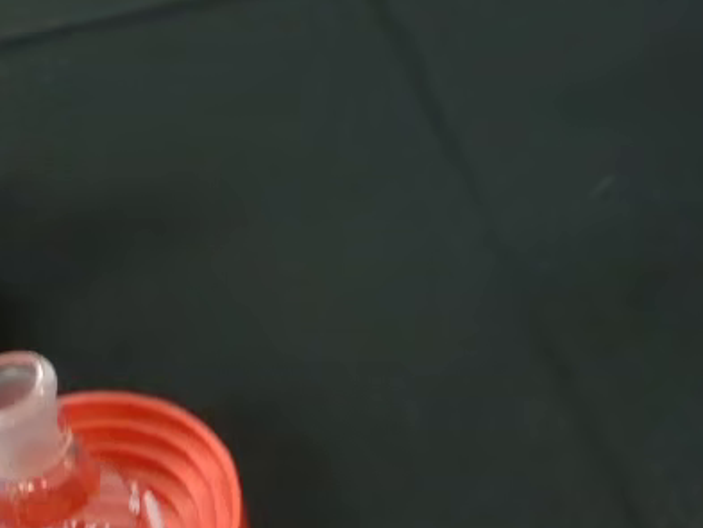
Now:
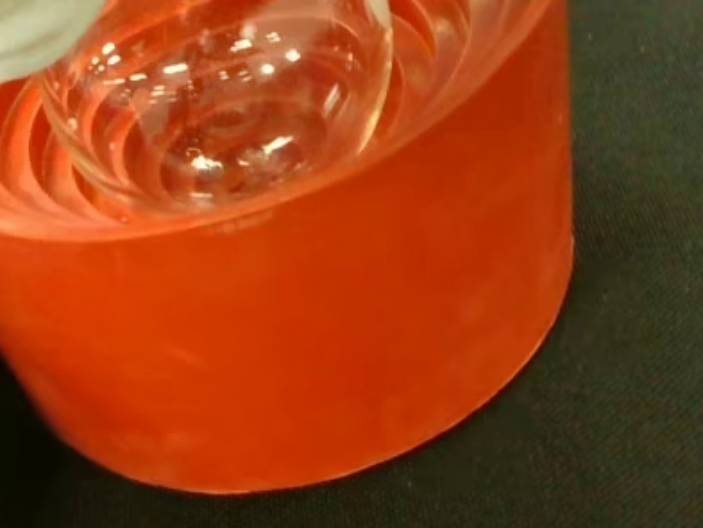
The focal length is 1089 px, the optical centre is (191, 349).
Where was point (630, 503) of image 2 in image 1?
out of view
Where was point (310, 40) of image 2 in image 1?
out of view
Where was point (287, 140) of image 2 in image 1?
out of view
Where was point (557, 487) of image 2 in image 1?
out of view
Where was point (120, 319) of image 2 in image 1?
out of view
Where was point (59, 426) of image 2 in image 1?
out of view
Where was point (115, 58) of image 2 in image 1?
out of view
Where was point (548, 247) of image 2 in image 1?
out of view
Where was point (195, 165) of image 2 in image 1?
out of view
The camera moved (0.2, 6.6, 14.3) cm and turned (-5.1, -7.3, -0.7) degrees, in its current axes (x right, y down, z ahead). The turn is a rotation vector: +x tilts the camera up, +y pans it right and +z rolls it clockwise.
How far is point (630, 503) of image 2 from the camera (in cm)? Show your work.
In image 1: out of view, so can't triangulate
Depth by eye ≈ 13.7 cm
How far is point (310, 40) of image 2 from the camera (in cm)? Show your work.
In image 1: out of view, so can't triangulate
Depth by eye ≈ 14.7 cm
